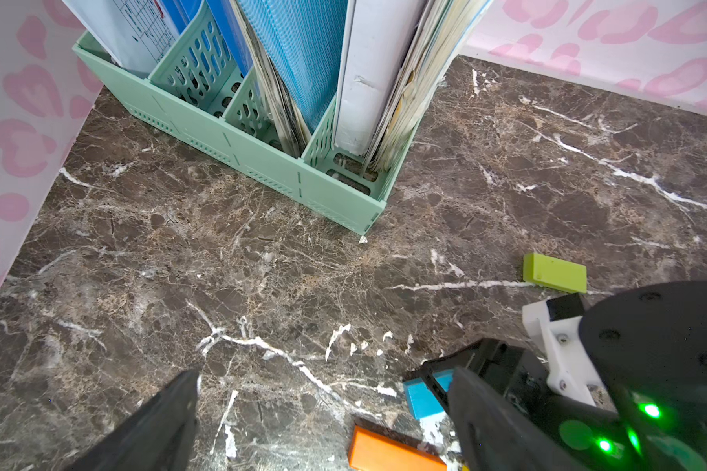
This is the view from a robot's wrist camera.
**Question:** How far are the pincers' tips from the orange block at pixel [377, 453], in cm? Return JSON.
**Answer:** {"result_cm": 21.7}

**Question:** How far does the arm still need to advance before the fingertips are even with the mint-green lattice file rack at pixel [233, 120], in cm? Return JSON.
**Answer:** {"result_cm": 21.3}

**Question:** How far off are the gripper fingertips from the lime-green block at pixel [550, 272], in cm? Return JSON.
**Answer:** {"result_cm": 32.3}

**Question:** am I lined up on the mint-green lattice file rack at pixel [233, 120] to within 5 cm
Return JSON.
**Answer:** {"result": false}

